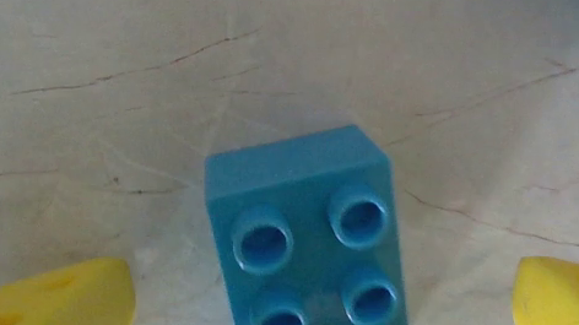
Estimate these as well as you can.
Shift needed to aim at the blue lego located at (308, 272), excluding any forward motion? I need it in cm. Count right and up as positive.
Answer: (-0.3, +1.1)
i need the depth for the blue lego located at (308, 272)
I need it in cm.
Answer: 8.1
